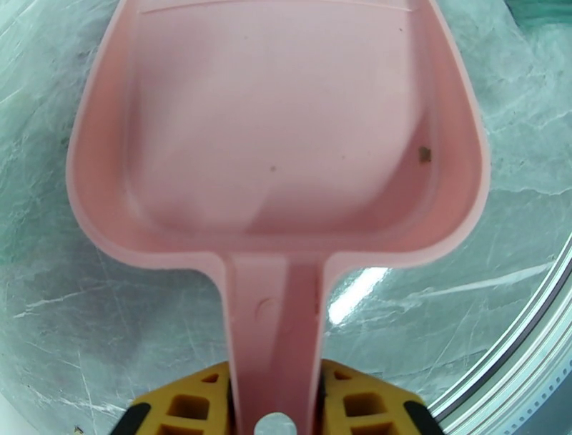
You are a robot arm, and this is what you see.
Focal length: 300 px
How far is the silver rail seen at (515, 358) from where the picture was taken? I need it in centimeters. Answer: Somewhere near 15.0 cm.
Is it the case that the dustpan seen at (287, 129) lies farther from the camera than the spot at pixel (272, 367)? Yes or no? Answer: yes
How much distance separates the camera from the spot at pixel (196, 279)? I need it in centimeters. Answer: The camera is 14.4 cm from the spot at pixel (196, 279).
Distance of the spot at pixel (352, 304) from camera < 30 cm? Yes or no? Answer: yes
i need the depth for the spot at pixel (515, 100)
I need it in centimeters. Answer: Estimated at 11.0 cm.
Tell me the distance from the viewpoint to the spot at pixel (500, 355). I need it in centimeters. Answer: Approximately 15.1 cm.
